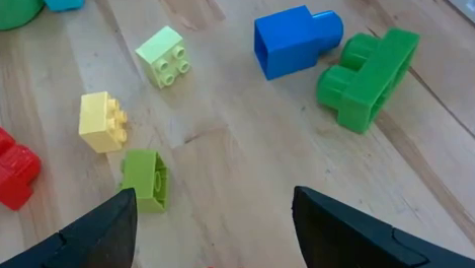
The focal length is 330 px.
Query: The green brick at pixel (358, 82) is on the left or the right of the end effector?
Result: right
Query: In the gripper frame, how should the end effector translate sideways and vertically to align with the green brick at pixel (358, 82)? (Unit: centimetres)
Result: 9.0 to the right, 2.4 up
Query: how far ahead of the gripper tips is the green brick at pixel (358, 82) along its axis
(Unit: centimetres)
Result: 10.5
